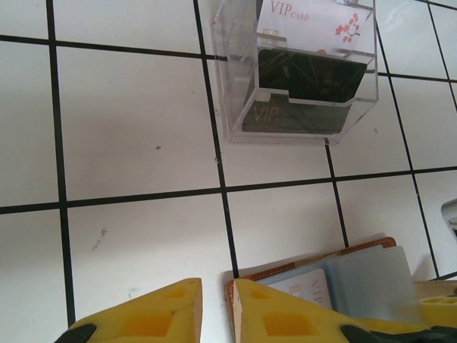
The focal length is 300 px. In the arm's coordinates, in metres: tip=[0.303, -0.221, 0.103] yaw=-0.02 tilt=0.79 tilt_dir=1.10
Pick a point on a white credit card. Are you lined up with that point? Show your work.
White credit card: pixel (323, 26)
Where the gripper would land if lowered straight down: (153, 275)
Error right in the image ≈ 0.099 m
Error up in the image ≈ 0.165 m
Image right, in the arm's axes = (cos(yaw), sin(yaw)) = (cos(-0.02), sin(-0.02)) = (1.000, -0.020)
Image up, in the arm's axes = (-sin(yaw), cos(yaw)) = (0.020, 1.000)
Move = error right × image right + error up × image up = 0.099 × (1.000, -0.020) + 0.165 × (0.020, 1.000) = (0.102, 0.163) m
Goal = tip + move = (0.303, -0.221) + (0.102, 0.163) = (0.405, -0.058) m
Length of the move = √(0.102² + 0.163²) = 0.192 m
Lined up (within 0.02 m)? 0.192 ≥ 0.02, so no
